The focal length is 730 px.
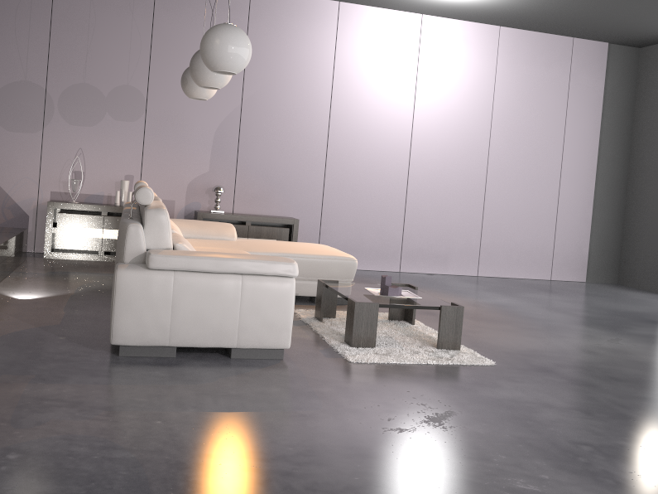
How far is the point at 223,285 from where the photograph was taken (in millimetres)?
3810

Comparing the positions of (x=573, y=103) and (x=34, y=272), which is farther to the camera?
(x=573, y=103)

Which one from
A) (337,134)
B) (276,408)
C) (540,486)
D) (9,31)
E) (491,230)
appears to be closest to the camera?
(540,486)

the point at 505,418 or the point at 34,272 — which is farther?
the point at 34,272

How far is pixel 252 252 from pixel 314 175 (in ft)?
8.90

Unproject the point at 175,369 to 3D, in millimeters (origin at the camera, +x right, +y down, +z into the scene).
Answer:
(-743, 591, 3598)

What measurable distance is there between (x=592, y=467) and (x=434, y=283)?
5.13 m

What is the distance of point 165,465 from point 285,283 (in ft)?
5.19

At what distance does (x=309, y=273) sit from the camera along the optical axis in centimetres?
581

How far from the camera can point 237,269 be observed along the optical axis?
3.82 m

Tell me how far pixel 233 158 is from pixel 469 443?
5.57 m

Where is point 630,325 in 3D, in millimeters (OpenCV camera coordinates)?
(2506, 648, 6141)

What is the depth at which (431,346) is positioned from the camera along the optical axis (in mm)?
4554

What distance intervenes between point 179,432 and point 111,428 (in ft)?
0.80

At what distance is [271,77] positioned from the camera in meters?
7.96

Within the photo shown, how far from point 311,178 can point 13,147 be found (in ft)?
10.2

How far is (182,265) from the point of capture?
3.75 m

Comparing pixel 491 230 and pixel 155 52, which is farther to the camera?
pixel 491 230

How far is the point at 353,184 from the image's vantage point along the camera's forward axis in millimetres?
8332

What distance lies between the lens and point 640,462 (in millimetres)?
2844

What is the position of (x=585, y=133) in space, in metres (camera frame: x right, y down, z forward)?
(3.19, -1.40, 9.04)

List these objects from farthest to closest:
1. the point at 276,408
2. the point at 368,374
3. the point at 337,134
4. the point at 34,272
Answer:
the point at 337,134 > the point at 34,272 > the point at 368,374 > the point at 276,408

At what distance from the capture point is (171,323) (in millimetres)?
3759
